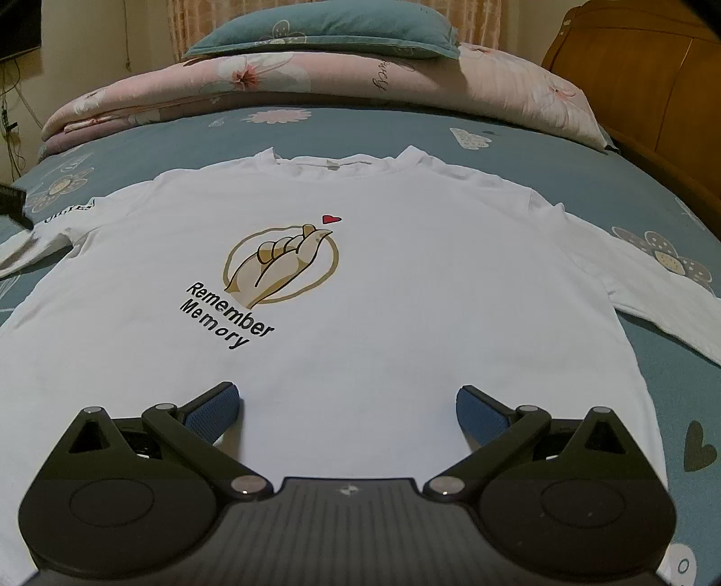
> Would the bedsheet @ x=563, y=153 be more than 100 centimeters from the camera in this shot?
No
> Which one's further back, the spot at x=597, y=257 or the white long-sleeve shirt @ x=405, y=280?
The spot at x=597, y=257
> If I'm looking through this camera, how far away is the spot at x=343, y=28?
56.7 centimeters
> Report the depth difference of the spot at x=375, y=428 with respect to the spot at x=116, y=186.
-23.8 centimeters
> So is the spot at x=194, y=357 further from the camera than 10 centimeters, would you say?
Yes
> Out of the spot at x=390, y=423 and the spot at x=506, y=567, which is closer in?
The spot at x=506, y=567
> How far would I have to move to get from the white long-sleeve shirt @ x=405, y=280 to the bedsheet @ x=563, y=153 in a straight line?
56.5 centimeters
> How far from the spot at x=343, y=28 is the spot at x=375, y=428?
81.9 centimeters
